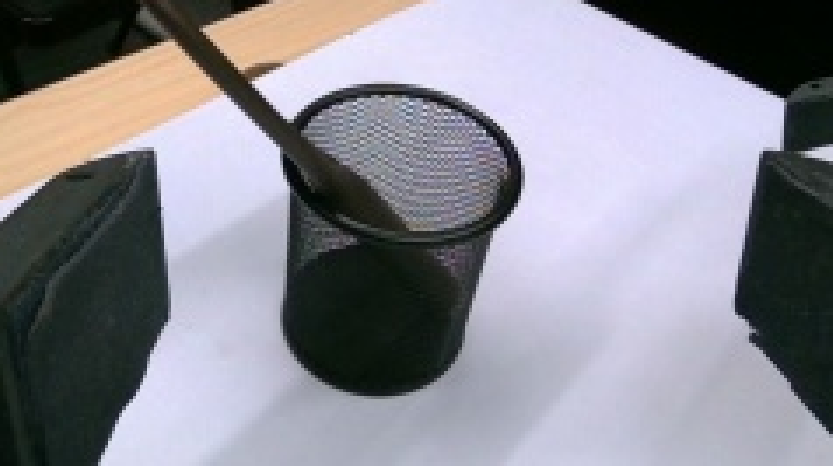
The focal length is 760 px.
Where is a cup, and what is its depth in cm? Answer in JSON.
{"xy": [383, 282], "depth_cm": 27.3}
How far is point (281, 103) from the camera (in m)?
0.46
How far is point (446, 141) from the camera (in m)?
0.32
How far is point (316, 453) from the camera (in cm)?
29.7
